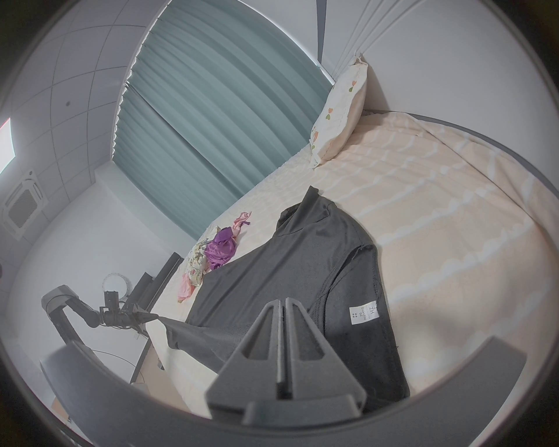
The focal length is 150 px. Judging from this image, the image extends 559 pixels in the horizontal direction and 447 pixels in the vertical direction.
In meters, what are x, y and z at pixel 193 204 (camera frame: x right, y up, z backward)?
(-1.297, 0.294, -2.101)

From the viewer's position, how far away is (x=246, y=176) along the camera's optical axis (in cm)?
171.8

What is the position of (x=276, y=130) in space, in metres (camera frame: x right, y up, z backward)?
(-0.018, 0.922, -1.348)

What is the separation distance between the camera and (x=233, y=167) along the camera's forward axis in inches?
66.07

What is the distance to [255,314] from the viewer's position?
249 mm

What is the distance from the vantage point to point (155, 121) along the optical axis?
1.313 meters

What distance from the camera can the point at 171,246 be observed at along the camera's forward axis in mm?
2478

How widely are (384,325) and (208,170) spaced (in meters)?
2.014

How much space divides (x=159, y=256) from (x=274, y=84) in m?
3.108

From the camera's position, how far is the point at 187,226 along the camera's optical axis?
8.083ft

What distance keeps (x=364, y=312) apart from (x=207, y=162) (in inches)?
80.32

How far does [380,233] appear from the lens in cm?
19.3

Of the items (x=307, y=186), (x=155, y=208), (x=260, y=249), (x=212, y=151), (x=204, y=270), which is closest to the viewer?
(x=260, y=249)

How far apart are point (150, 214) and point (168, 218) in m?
0.364

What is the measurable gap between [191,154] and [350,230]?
1.990 m

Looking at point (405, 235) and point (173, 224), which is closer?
point (405, 235)

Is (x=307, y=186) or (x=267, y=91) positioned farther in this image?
(x=267, y=91)

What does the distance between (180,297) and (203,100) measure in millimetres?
1775

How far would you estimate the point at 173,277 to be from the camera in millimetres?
1209

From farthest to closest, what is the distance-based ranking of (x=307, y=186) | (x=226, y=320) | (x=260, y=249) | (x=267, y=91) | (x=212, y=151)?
(x=212, y=151)
(x=267, y=91)
(x=307, y=186)
(x=260, y=249)
(x=226, y=320)

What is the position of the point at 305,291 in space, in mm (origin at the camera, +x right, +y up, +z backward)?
(40, -103, -214)

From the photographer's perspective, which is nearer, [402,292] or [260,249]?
[402,292]

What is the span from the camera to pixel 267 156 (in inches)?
60.36
